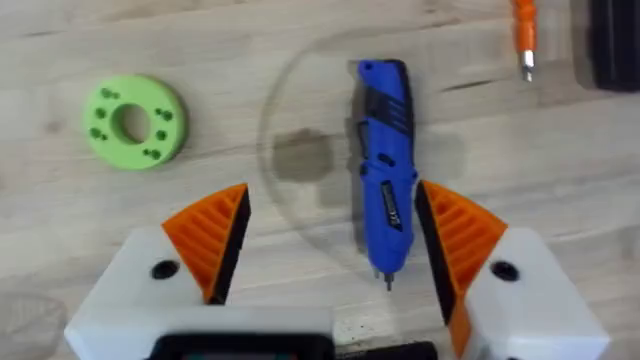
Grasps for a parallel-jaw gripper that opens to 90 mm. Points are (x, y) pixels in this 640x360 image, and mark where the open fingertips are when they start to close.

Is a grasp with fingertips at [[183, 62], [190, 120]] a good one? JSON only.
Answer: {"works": false, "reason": "finger_hits_object"}

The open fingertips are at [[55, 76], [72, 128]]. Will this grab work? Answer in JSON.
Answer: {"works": false, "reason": "misses"}

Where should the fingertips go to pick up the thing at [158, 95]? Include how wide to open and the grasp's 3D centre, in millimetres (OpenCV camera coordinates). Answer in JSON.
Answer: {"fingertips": [[125, 65], [139, 118]], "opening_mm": 50, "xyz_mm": [-182, -79, 347]}

